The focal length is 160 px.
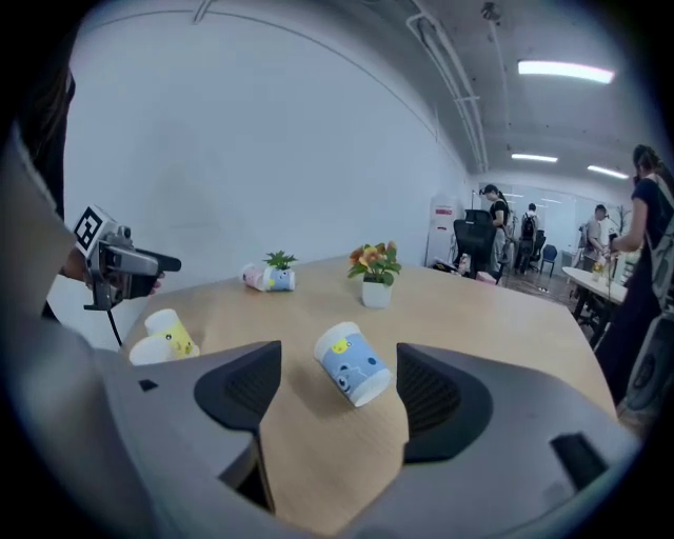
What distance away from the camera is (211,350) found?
0.709 feet

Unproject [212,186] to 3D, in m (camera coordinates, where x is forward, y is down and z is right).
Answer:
(0.462, -0.290, -0.462)

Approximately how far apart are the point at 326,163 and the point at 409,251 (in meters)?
1.178

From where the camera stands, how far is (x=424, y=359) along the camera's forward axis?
0.063 meters

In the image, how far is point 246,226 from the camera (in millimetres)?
580

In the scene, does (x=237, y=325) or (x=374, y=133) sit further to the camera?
(x=374, y=133)

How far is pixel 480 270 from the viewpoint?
133.9 cm

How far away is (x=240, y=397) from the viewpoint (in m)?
0.048

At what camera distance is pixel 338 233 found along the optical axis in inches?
35.13

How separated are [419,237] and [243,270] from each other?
173.9 centimetres

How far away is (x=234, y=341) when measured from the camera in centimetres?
24.6

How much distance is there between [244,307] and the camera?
0.357m

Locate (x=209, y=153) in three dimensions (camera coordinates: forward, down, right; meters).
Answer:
(0.418, -0.417, -0.475)

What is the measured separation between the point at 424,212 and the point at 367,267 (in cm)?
173.2

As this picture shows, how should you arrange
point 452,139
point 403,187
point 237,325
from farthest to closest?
1. point 452,139
2. point 403,187
3. point 237,325

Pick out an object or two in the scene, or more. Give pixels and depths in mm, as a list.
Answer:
- blue cup (353,363): 155 mm

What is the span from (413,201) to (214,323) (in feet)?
5.613

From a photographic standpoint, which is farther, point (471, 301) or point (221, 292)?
point (221, 292)
